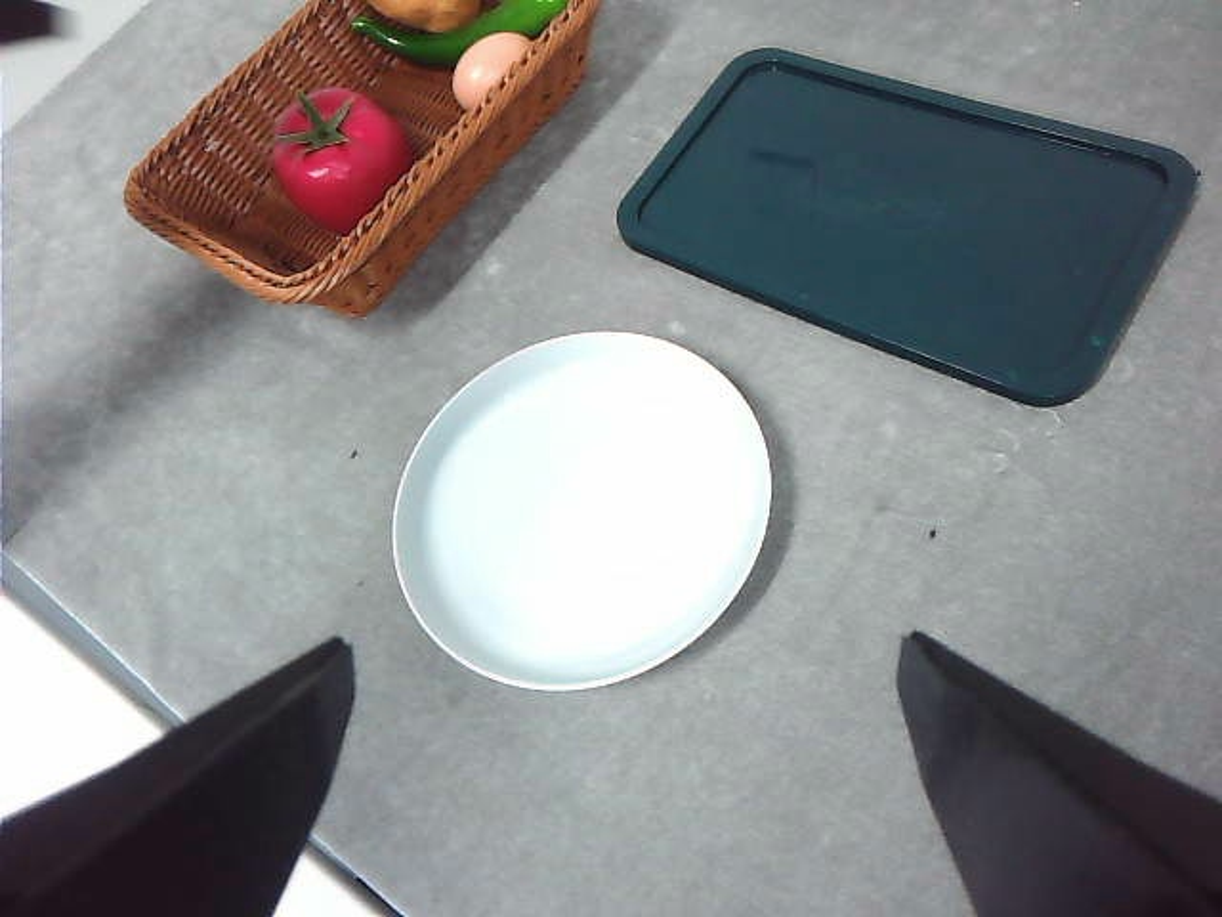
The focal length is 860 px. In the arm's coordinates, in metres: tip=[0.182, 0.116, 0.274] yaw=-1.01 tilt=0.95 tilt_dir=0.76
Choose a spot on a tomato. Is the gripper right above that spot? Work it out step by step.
Tomato: pixel (340, 151)
Where the gripper would land: (795, 870)
Offset right in the picture ~ -0.205 m
Offset up in the picture ~ 0.350 m
Picture right, in the arm's axes = (cos(yaw), sin(yaw)) = (cos(-1.01), sin(-1.01)) = (0.532, -0.847)
Picture up, in the arm's axes = (-sin(yaw), cos(yaw)) = (0.847, 0.532)
Move = offset right * picture right + offset up * picture up = -0.205 * (0.532, -0.847) + 0.350 * (0.847, 0.532) = (0.187, 0.360) m
Goal = tip + move = (0.182, 0.116) + (0.187, 0.360) = (0.369, 0.476) m
Distance to move = sqrt(0.187**2 + 0.360**2) = 0.406 m
Lined up (within 0.02 m)? 0.406 >= 0.02, so no
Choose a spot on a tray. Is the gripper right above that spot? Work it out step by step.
Tray: pixel (978, 239)
Where the gripper would land: (795, 870)
Offset right in the picture ~ 0.118 m
Offset up in the picture ~ 0.285 m
Picture right, in the arm's axes = (cos(yaw), sin(yaw)) = (cos(-1.01), sin(-1.01)) = (0.532, -0.847)
Picture up, in the arm's axes = (-sin(yaw), cos(yaw)) = (0.847, 0.532)
Move = offset right * picture right + offset up * picture up = 0.118 * (0.532, -0.847) + 0.285 * (0.847, 0.532) = (0.304, 0.052) m
Goal = tip + move = (0.182, 0.116) + (0.304, 0.052) = (0.486, 0.168) m
Distance to move = sqrt(0.304**2 + 0.052**2) = 0.308 m
Lined up (within 0.02 m)? 0.308 >= 0.02, so no
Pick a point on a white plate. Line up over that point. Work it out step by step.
White plate: pixel (583, 497)
Where the gripper would land: (795, 870)
Offset right in the picture ~ -0.086 m
Offset up in the picture ~ 0.165 m
Picture right, in the arm's axes = (cos(yaw), sin(yaw)) = (cos(-1.01), sin(-1.01)) = (0.532, -0.847)
Picture up, in the arm's axes = (-sin(yaw), cos(yaw)) = (0.847, 0.532)
Move = offset right * picture right + offset up * picture up = -0.086 * (0.532, -0.847) + 0.165 * (0.847, 0.532) = (0.094, 0.161) m
Goal = tip + move = (0.182, 0.116) + (0.094, 0.161) = (0.276, 0.277) m
Distance to move = sqrt(0.094**2 + 0.161**2) = 0.186 m
Lined up already (within 0.02 m)? 0.186 >= 0.02, so no
